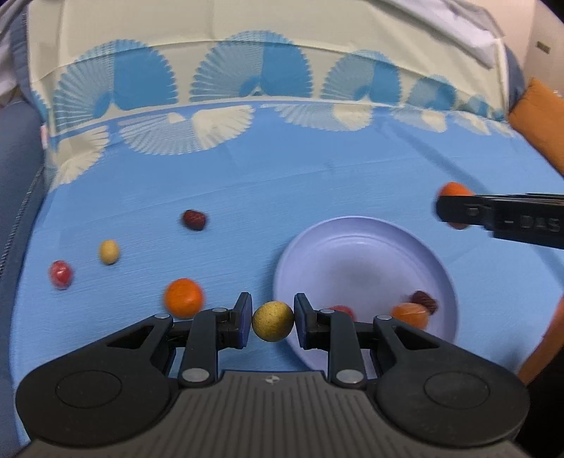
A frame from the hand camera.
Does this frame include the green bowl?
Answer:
Nope
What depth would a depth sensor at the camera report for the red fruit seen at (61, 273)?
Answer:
222 millimetres
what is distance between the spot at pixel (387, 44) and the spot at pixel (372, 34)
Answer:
56 millimetres
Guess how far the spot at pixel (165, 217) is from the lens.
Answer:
316 millimetres
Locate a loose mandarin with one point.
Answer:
(183, 296)
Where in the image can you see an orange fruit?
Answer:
(409, 314)
